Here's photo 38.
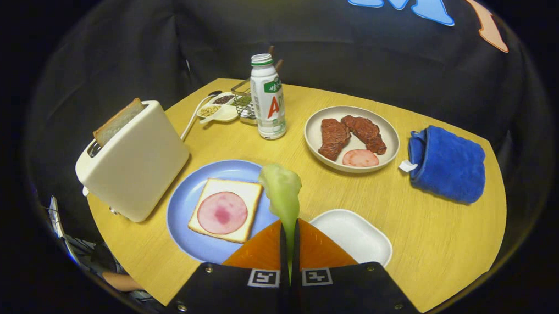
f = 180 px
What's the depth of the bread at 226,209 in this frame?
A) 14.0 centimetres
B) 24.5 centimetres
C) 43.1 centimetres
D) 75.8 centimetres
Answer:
B
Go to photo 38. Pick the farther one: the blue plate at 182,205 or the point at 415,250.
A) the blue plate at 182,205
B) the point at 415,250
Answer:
A
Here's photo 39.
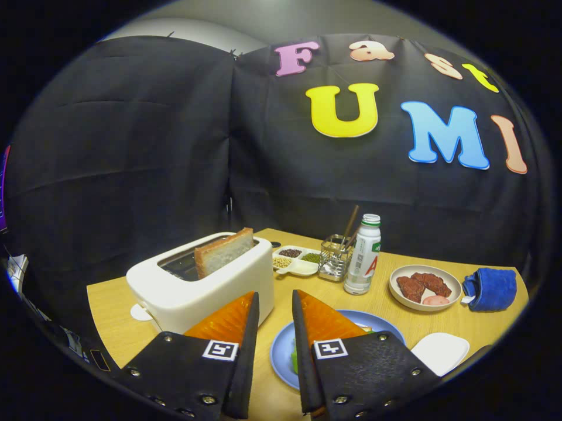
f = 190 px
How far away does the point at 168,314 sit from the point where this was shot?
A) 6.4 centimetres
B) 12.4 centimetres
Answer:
B
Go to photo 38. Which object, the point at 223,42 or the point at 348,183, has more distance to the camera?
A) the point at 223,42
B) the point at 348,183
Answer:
A
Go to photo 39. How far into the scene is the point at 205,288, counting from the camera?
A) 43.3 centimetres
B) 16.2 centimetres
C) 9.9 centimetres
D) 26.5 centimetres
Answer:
B
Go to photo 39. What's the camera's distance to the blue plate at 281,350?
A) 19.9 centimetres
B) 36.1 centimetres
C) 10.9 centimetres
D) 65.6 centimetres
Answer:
A
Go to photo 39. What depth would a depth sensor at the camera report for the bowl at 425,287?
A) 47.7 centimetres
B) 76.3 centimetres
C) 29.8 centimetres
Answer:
C
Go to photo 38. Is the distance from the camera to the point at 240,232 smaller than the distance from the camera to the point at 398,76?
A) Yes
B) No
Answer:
A
